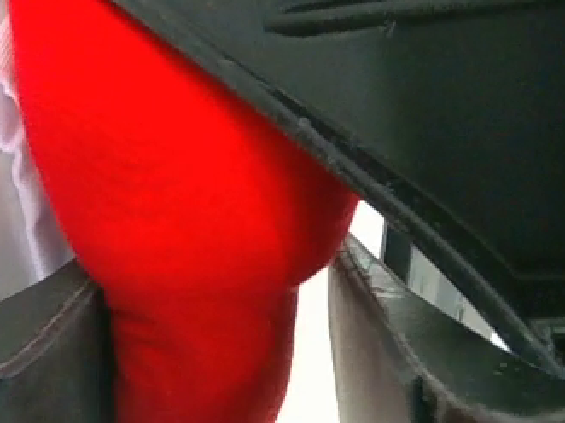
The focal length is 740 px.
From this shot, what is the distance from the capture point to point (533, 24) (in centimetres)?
8.1

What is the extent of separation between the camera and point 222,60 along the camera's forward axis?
0.318 feet

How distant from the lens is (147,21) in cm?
9.8

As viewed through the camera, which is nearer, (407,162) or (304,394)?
(407,162)

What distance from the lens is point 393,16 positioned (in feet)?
0.286

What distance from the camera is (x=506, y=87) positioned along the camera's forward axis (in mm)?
85

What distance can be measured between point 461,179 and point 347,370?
0.043 m

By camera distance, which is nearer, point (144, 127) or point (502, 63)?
point (502, 63)

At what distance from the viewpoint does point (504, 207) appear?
0.090m

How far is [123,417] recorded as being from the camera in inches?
5.04

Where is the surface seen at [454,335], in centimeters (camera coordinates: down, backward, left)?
(1.5, -9.2, -2.1)

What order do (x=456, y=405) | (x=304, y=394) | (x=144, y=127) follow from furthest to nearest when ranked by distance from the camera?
(x=304, y=394)
(x=144, y=127)
(x=456, y=405)

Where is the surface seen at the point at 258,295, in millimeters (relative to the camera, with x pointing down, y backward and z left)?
(13, -117, 4)

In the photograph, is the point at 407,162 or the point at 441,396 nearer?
the point at 441,396

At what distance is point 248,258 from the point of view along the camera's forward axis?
0.111 metres

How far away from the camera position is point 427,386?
2.84 inches

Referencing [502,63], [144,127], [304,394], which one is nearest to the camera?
[502,63]

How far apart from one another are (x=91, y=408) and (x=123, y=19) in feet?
0.189

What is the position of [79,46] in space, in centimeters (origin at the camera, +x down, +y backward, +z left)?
(-2.3, -10.2, 2.9)

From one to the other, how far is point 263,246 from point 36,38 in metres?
0.045

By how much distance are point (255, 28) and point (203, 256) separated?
35 millimetres
